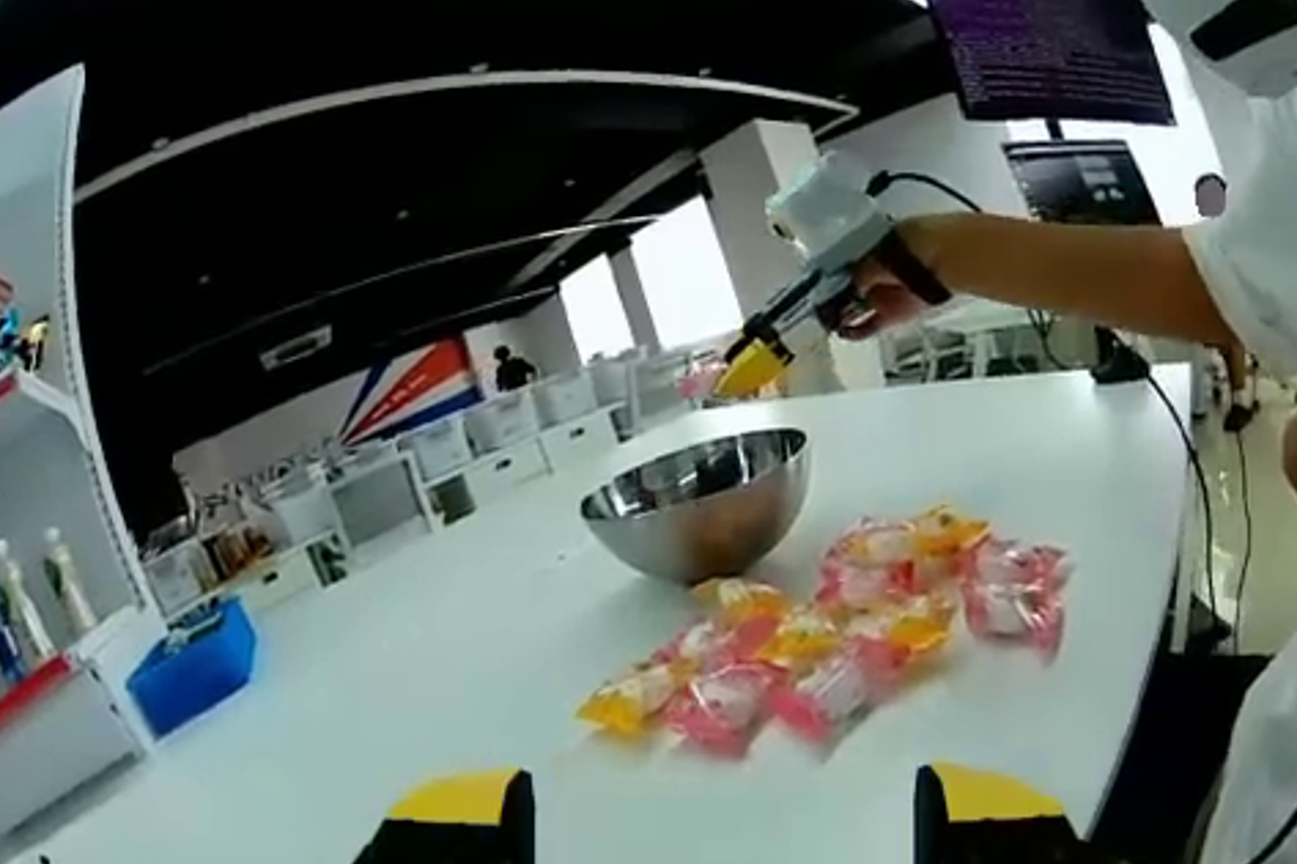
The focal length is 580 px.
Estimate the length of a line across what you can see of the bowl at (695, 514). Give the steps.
Actual size ≈ 16.0 cm
Edge pixels: (594, 533), (804, 491)
Size in pixels = √((804 − 594)² + (533 − 491)²) = 214 px
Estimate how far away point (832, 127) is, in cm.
455.0
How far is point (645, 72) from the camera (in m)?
2.814
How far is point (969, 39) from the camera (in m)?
0.671
